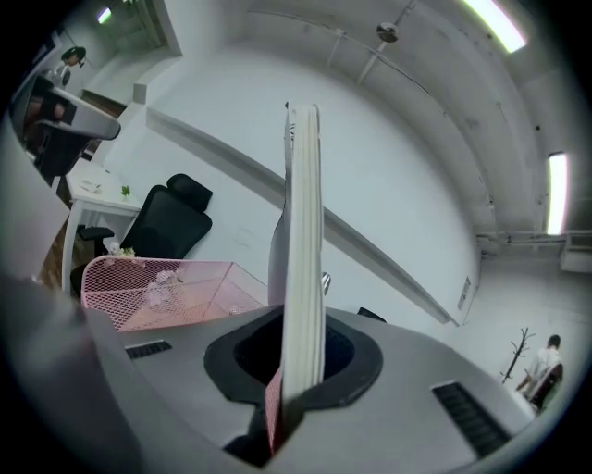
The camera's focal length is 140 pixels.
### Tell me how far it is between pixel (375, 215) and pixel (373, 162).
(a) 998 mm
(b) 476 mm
b

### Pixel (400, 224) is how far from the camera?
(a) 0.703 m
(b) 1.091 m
b

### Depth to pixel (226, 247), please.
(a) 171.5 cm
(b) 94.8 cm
b

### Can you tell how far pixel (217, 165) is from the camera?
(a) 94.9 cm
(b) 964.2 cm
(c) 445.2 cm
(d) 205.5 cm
a

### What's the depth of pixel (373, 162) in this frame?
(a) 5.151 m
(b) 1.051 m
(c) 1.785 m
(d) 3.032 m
b

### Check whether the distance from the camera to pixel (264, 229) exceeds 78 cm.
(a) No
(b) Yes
b

